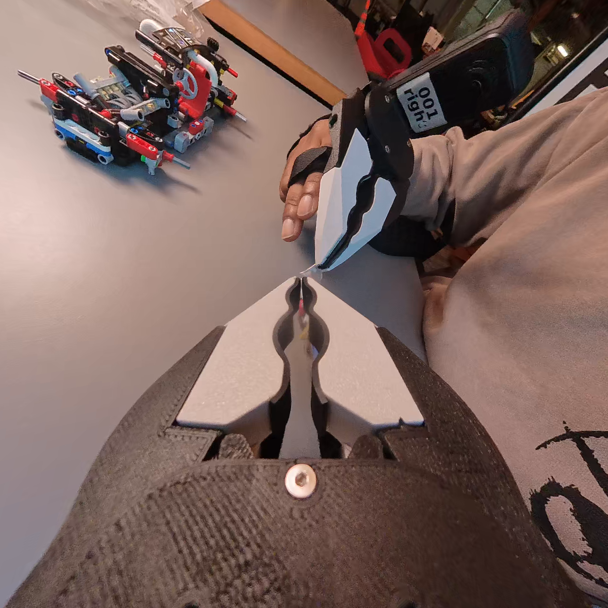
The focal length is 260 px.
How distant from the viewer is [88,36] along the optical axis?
11.37 inches

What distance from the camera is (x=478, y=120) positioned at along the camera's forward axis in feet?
11.346

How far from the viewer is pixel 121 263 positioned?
0.183 m

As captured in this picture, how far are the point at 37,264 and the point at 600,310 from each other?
400 mm

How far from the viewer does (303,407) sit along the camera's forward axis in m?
0.196

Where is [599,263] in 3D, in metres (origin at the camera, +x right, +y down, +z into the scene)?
(0.245, -0.033, 0.216)

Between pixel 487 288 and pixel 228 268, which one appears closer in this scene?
pixel 228 268

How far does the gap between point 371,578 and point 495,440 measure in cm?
26.0

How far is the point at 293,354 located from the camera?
215mm

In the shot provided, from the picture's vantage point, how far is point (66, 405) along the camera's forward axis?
133mm

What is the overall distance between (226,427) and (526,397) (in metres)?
0.270

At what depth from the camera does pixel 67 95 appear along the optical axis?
188 millimetres

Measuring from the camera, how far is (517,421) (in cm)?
22.3

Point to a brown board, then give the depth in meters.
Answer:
(271, 52), 0.495 meters

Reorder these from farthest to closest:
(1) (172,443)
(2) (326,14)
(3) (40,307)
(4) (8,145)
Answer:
1. (2) (326,14)
2. (4) (8,145)
3. (3) (40,307)
4. (1) (172,443)

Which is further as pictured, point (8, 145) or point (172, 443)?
point (8, 145)

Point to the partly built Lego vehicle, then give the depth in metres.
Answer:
[138, 105], 0.217 metres

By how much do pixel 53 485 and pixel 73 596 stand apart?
0.122m

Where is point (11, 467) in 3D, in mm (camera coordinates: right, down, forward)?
(-130, 73, 114)
